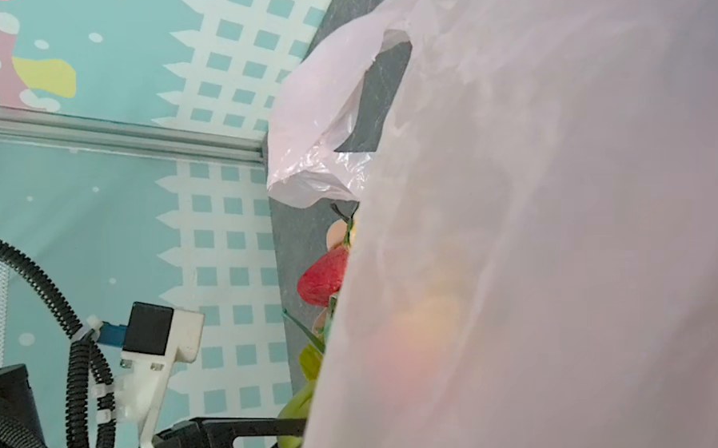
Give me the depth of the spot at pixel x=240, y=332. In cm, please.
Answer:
85.0
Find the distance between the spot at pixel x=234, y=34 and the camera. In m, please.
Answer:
0.760
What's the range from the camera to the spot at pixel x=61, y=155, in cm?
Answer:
85.4
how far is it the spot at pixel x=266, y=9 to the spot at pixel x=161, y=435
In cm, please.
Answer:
54.6
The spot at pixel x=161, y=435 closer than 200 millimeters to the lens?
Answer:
no
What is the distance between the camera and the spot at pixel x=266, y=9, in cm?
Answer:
72.9
